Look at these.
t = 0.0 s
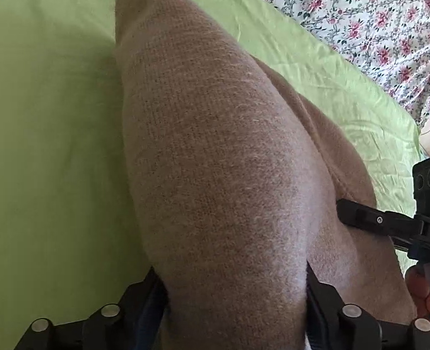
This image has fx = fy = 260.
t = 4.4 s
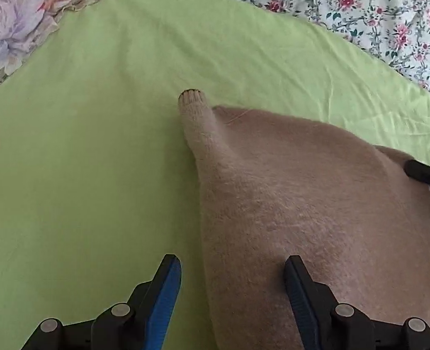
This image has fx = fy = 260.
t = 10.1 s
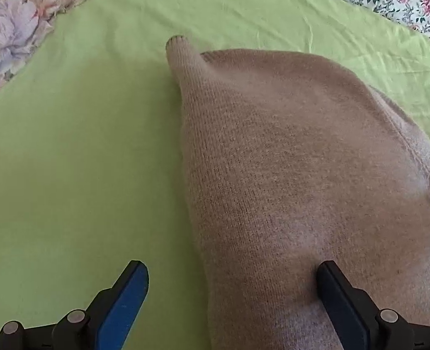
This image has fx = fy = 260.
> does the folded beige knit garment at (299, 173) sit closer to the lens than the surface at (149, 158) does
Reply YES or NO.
YES
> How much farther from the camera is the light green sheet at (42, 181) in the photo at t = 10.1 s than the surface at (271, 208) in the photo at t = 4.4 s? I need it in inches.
1.7
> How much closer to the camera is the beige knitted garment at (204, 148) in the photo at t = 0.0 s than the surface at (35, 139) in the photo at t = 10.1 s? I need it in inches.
4.6
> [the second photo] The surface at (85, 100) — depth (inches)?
9.3
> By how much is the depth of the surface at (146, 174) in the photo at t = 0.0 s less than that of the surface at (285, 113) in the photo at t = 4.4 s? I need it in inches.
7.7
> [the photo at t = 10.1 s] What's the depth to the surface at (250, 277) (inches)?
4.1
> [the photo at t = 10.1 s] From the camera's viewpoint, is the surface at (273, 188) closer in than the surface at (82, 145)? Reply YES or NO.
YES
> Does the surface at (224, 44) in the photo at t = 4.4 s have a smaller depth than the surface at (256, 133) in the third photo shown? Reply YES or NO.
NO
